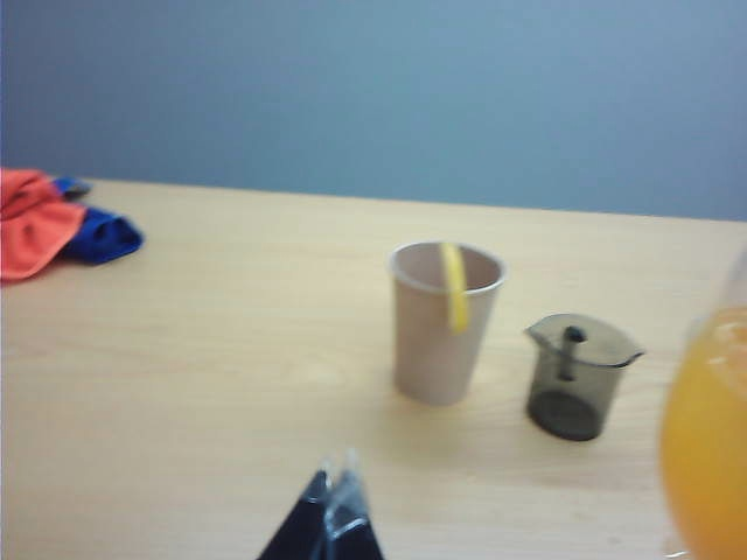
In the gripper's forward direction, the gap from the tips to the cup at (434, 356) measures 20 cm.
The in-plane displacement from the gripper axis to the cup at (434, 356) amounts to 4 cm to the right and 12 cm down.
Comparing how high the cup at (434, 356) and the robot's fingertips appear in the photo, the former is higher.
